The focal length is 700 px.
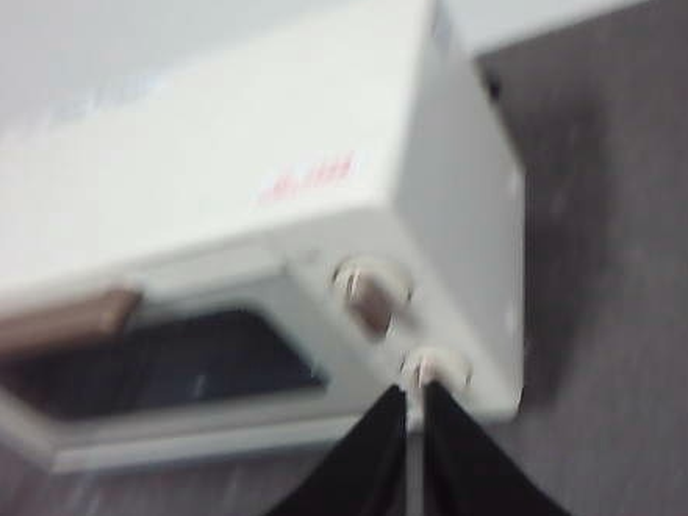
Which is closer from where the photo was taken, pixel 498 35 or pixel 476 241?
pixel 476 241

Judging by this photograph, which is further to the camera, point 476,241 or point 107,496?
point 107,496

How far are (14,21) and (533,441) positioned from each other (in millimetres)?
693

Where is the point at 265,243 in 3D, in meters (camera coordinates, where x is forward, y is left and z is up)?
(0.311, 0.034, 0.007)

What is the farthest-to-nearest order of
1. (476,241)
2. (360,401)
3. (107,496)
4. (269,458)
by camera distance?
1. (107,496)
2. (269,458)
3. (360,401)
4. (476,241)

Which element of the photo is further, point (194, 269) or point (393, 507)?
point (194, 269)

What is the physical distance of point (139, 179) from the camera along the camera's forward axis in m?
0.387

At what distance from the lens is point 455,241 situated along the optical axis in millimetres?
341

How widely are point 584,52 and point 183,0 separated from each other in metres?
0.411

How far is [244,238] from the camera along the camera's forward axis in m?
0.311

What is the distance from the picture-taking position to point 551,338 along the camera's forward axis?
447 mm

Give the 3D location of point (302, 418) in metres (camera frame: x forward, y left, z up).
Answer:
(0.436, 0.025, -0.097)

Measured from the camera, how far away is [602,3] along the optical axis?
678 millimetres

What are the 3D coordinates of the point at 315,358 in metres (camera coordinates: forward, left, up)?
(0.383, 0.015, -0.054)

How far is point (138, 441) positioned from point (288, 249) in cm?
25.3

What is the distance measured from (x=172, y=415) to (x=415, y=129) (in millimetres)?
253

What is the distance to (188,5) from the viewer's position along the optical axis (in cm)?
74.9

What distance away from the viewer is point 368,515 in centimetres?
8.0

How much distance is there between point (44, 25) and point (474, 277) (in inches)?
24.80

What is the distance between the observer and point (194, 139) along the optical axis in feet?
1.289

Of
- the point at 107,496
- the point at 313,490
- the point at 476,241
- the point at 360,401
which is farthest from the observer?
the point at 107,496

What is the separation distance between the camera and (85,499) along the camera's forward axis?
0.551 m

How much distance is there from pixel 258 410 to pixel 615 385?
0.699ft
